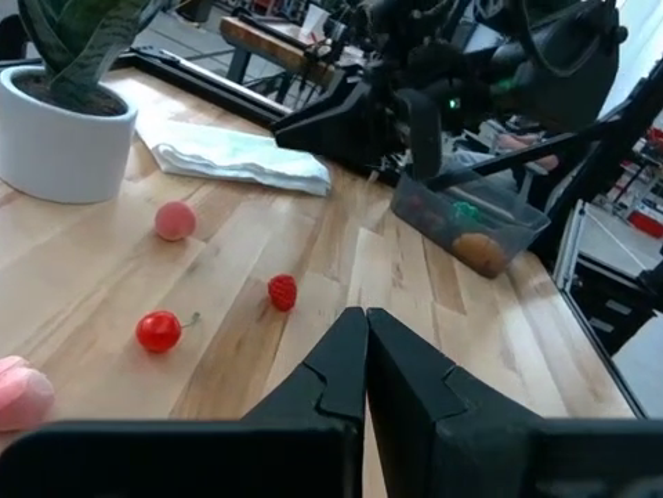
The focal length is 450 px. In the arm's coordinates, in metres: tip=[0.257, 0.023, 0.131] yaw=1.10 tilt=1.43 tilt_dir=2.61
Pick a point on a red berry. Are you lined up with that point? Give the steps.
Red berry: at (281, 285)
Going straight down, the gripper lands: below the picture
Gap right in the picture ~ 0.000 m
Gap up in the picture ~ 0.209 m
Picture right, in the arm's axes = (cos(yaw), sin(yaw)) = (cos(1.10), sin(1.10)) = (0.454, 0.891)
Picture up, in the arm's axes = (-sin(yaw), cos(yaw)) = (-0.891, 0.454)
Move = gap right * picture right + gap up * picture up = 0.000 * (0.454, 0.891) + 0.209 * (-0.891, 0.454) = (-0.186, 0.095) m
Target = tip + move = (0.257, 0.023) + (-0.186, 0.095) = (0.071, 0.118) m
Length of the move = sqrt((-0.186)**2 + 0.095**2) = 0.209 m
Lined up (within 0.02 m)? 0.209 >= 0.02, so no
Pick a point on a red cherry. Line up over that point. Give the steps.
Red cherry: at (158, 331)
Going straight down, the gripper lands: below the picture
Gap right in the picture ~ -0.067 m
Gap up in the picture ~ 0.120 m
Picture right, in the arm's axes = (cos(yaw), sin(yaw)) = (cos(1.10), sin(1.10)) = (0.454, 0.891)
Picture up, in the arm's axes = (-sin(yaw), cos(yaw)) = (-0.891, 0.454)
Move = gap right * picture right + gap up * picture up = -0.067 * (0.454, 0.891) + 0.120 * (-0.891, 0.454) = (-0.137, -0.005) m
Target = tip + move = (0.257, 0.023) + (-0.137, -0.005) = (0.120, 0.018) m
Length of the move = sqrt((-0.137)**2 + (-0.005)**2) = 0.137 m
Lined up already (within 0.02 m)? 0.137 >= 0.02, so no
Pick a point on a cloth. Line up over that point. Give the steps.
Cloth: at (200, 151)
Going straight down, the gripper lands: below the picture
Gap right in the picture ~ -0.119 m
Gap up in the picture ~ 0.411 m
Picture right, in the arm's axes = (cos(yaw), sin(yaw)) = (cos(1.10), sin(1.10)) = (0.454, 0.891)
Picture up, in the arm's axes = (-sin(yaw), cos(yaw)) = (-0.891, 0.454)
Move = gap right * picture right + gap up * picture up = -0.119 * (0.454, 0.891) + 0.411 * (-0.891, 0.454) = (-0.420, 0.081) m
Target = tip + move = (0.257, 0.023) + (-0.420, 0.081) = (-0.163, 0.104) m
Length of the move = sqrt((-0.420)**2 + 0.081**2) = 0.428 m
Lined up already (within 0.02 m)? 0.428 >= 0.02, so no
